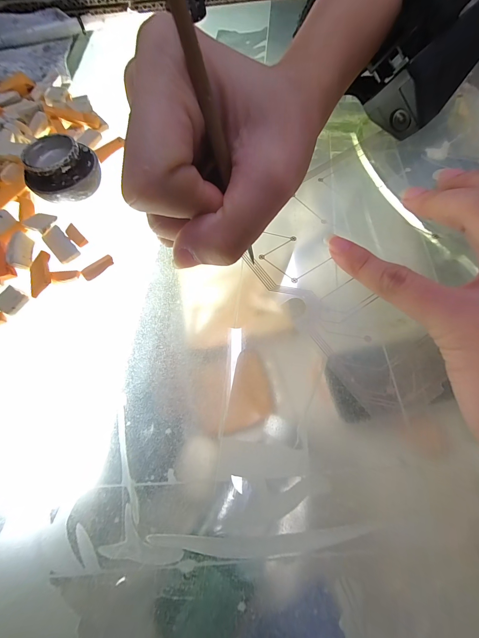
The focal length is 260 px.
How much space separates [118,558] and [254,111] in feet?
0.483

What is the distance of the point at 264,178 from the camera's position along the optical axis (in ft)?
0.273

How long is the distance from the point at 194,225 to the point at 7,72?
233 mm

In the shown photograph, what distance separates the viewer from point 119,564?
8.4cm

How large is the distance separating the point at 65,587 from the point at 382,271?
0.150 m

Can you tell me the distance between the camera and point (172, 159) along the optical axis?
0.220 ft

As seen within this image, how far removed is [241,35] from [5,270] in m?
0.256

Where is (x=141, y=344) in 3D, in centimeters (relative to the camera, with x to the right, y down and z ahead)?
(-4.3, 1.1, 11.4)

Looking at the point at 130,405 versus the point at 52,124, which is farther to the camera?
the point at 52,124

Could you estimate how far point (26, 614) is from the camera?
8.1cm

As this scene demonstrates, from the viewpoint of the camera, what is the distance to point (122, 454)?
9.7 centimetres

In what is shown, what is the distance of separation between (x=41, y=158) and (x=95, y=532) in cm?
17.4

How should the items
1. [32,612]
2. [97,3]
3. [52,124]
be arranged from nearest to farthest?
[32,612] → [52,124] → [97,3]

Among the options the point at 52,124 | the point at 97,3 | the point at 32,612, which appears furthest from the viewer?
the point at 97,3

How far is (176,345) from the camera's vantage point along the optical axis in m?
0.113

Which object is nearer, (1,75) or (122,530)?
(122,530)

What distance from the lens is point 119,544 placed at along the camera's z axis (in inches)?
3.36

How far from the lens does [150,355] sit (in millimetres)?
112

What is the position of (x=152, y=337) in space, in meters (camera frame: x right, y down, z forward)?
(-0.038, 0.008, 0.115)

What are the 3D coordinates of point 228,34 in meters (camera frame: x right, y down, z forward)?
(-0.010, -0.241, 0.214)

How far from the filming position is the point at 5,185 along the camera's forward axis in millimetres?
141

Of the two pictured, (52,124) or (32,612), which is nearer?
(32,612)

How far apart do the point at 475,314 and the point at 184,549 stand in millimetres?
116
